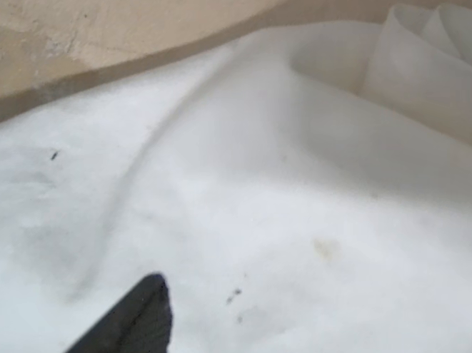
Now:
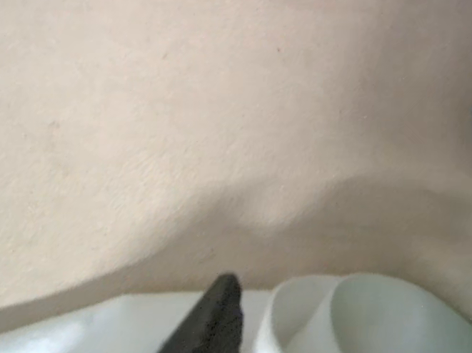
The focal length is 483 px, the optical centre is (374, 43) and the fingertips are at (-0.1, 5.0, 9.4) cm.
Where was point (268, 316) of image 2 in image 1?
[393, 22]
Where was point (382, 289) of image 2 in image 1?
out of view
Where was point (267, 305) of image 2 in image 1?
[387, 19]
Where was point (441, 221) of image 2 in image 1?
out of view
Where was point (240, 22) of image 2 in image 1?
out of view
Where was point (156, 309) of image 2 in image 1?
[287, 37]
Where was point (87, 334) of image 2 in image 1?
[235, 54]
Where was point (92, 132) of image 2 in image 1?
out of view
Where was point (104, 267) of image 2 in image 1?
[238, 18]
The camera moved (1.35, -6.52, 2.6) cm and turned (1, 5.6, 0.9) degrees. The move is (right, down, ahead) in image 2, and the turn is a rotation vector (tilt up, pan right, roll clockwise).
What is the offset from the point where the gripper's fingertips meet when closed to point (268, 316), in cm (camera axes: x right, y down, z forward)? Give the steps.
In image 1: (393, 22)
Lens distortion: small
Corrected for the turn = (393, 22) rotated by (-1, -5.6, -0.9) degrees = (345, 31)
Shift in y = 31 - 316 = -285 px
Pixels from centre = 31 - 43 = -12 px
Depth = (focal length * move down - pixels from centre * move ahead) / shift = (483 * (-6.52) - (-12) * 2.6) / (-285) = (-3149.16 - (-31.2)) / (-285) = -3117.96 / (-285) = 10.9 cm
Right of the camera ~ -2.4 cm
Down from the camera ~ 5.8 cm
From the fingertips = (right, down, depth) - fingertips = (-2.4, 5.8, 10.9) - (-0.1, 5.0, 9.4) = (-2.3, 0.8, 1.5) cm
Would the fingertips close on that exact spot? maybe
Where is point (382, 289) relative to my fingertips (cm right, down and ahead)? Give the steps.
In image 1: out of view, so can't triangulate
Estimated depth ~ 12.5 cm
Right of the camera ~ 0.2 cm
Down from the camera ~ 6.0 cm
From the fingertips = (right, down, depth) - fingertips = (0.2, 6.0, 12.5) - (-0.1, 5.0, 9.4) = (0.3, 1.0, 3.1) cm
Would the fingertips close on that exact spot? no
